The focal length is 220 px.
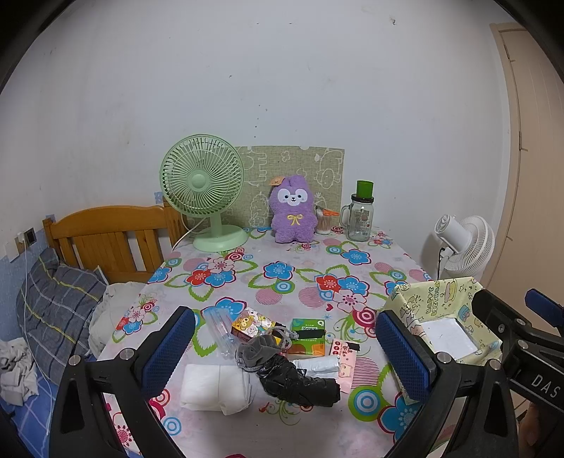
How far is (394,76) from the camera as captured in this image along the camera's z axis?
0.55 metres

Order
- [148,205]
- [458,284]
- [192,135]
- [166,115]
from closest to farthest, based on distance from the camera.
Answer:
[458,284] → [192,135] → [166,115] → [148,205]

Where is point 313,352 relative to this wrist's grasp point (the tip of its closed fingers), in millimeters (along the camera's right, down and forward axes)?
(41, 113, 145)

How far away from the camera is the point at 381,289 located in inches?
17.23

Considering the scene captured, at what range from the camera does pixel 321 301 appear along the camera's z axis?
413 millimetres

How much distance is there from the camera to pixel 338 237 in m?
0.69

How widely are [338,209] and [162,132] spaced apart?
27.51 inches

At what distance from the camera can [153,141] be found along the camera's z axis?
23.80 inches

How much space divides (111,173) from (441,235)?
4.341 ft

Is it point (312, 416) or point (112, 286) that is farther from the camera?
point (112, 286)

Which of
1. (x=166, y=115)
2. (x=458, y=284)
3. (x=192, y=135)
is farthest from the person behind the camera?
(x=166, y=115)

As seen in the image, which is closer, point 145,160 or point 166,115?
point 166,115

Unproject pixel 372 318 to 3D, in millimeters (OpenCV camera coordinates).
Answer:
(162, 134, 362)

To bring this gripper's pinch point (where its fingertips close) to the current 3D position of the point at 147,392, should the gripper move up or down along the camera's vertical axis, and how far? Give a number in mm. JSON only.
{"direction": "down", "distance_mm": 19}

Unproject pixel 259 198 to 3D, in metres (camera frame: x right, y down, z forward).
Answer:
(-0.084, -0.164, 0.735)

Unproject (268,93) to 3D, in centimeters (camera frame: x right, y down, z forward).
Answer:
(-5.0, -49.8, 57.8)

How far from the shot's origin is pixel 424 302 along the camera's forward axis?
11.63 inches

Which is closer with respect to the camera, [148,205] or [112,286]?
[112,286]

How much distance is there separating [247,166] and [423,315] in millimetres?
652

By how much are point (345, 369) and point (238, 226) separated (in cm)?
57.0

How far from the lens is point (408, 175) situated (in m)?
0.72

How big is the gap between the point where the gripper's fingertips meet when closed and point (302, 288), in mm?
327

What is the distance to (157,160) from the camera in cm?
63.6

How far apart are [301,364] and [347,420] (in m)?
0.10

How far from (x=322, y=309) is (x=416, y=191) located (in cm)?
68.1

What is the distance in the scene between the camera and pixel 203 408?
0.20 m

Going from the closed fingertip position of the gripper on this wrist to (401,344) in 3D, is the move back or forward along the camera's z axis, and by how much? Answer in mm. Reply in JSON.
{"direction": "back", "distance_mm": 52}
